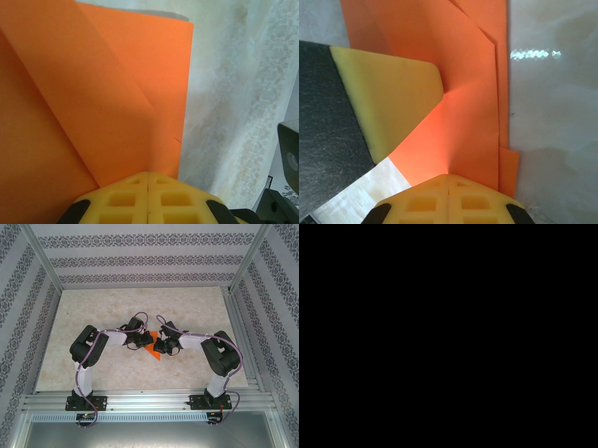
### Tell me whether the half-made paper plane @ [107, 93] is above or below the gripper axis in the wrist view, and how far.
Up by 0.049m.

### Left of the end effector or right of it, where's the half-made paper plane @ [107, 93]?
Left.

